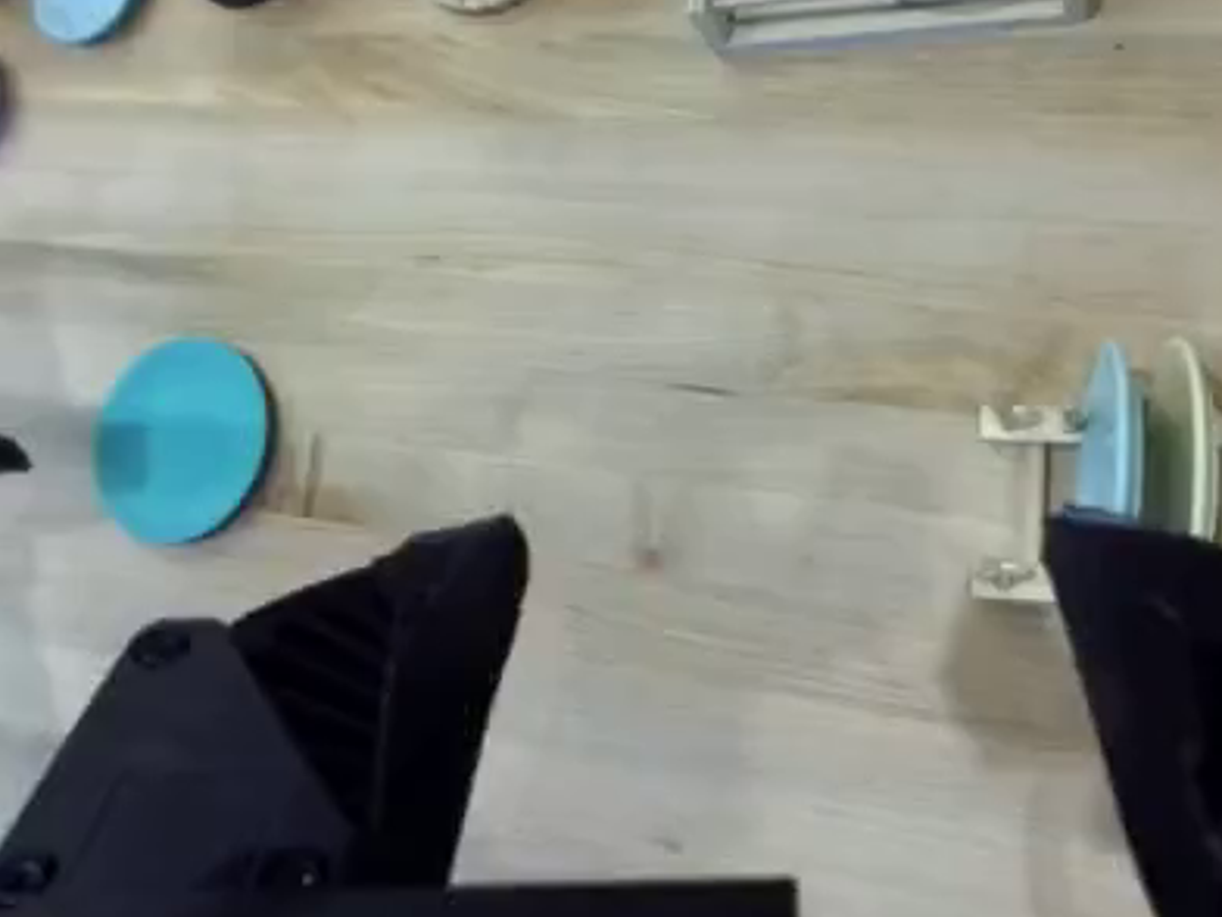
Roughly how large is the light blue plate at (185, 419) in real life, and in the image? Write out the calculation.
True size ≈ 11.3 cm
Edges: (183, 341), (183, 541)
Size in pixels = 541 - 341 = 200 px
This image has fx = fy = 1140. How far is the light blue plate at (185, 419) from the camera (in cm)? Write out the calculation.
Distance from the camera = focal length × true size / size in pixels = 1140 × 11.3 / 200 = 64.4 cm
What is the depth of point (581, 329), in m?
0.576
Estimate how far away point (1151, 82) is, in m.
0.514
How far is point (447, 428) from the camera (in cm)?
58.8
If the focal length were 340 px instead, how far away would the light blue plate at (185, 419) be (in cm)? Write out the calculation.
Distance from the camera = focal length × true size / size in pixels = 340 × 11.3 / 200 = 19.2 cm
